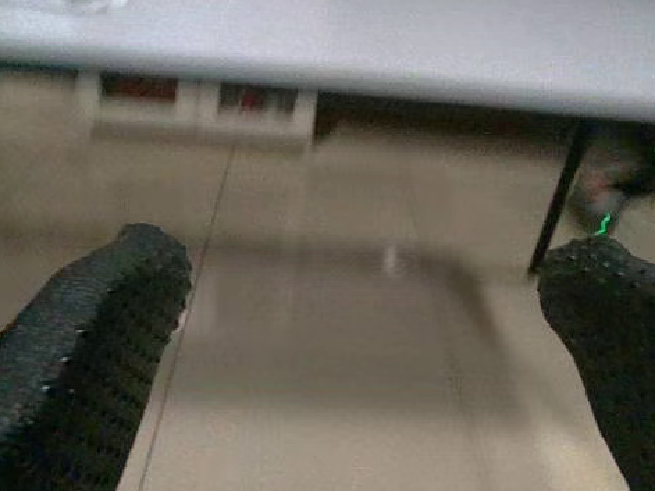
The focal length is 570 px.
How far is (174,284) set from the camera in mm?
99

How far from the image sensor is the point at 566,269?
0.320 feet

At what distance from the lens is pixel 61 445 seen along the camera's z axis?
0.064 m

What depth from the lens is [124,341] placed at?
7.8cm

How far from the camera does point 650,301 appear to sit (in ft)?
0.252

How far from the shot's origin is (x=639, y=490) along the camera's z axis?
8.0 cm

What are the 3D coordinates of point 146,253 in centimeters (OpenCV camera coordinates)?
(-2.9, 0.1, 8.9)

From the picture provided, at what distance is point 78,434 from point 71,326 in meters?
0.013

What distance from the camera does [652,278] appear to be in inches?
3.15

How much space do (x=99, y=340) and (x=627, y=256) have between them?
0.080 meters

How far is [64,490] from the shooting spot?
65 millimetres

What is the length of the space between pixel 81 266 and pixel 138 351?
1.5 cm

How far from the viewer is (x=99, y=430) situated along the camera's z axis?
72 mm

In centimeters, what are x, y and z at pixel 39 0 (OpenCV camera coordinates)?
(-27.8, -23.6, 51.7)

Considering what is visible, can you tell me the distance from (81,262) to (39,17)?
50.3 centimetres

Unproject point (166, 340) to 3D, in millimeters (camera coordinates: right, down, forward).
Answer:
(-28, 16, 97)
